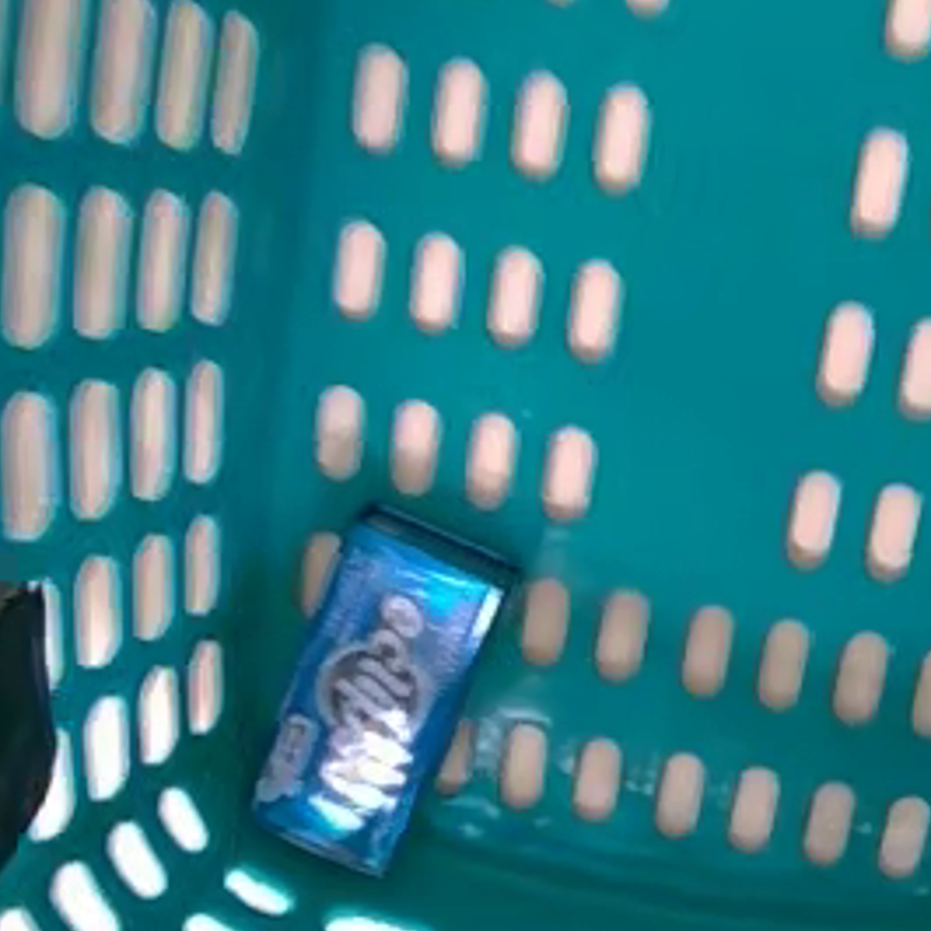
Before I do anything, I need to know how wide the blue box at (379,691) is. Round it. Don't use digits.
Answer:
Four centimetres
What is the real-world size of the blue box at (379,691) at its longest? Round it. Don't use digits.
Answer:
Eight centimetres
Distance of the blue box at (379,691) from the lens? Round it. Don't use digits.
Answer:
Thirty centimetres
